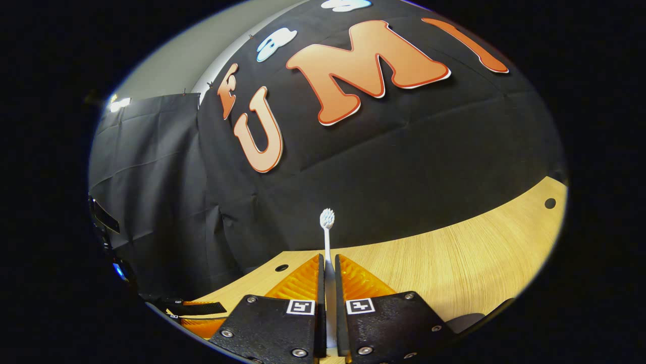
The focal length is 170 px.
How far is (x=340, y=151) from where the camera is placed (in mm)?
361

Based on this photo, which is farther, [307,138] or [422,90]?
[307,138]

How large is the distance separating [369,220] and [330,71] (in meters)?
0.433

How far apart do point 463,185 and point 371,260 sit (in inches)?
11.16

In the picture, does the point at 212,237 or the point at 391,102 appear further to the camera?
the point at 212,237

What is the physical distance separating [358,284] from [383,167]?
0.915 ft

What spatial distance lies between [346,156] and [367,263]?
11.36 inches

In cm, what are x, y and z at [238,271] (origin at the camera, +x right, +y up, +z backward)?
(-44.8, -49.7, -64.4)

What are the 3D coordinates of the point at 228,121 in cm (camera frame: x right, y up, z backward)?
(-44.2, 34.0, -58.9)

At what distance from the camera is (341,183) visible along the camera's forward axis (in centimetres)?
38.4

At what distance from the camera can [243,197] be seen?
62.2 cm

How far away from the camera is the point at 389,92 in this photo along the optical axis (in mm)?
260

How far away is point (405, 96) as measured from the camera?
248 mm

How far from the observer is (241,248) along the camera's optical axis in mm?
655

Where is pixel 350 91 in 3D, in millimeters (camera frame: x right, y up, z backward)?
(57, 241, -301)

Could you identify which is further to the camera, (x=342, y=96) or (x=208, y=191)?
(x=208, y=191)

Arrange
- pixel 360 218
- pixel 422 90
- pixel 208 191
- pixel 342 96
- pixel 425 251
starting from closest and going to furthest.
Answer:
pixel 422 90 < pixel 425 251 < pixel 342 96 < pixel 360 218 < pixel 208 191

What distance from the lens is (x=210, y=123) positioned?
25.43 inches

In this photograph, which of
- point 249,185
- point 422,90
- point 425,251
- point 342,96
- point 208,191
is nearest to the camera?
point 422,90

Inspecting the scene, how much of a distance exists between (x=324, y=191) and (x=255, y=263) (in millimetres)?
579

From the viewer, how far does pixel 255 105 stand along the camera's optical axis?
46.3 cm

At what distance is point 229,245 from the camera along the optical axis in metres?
0.665

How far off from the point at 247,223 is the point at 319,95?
2.013 ft
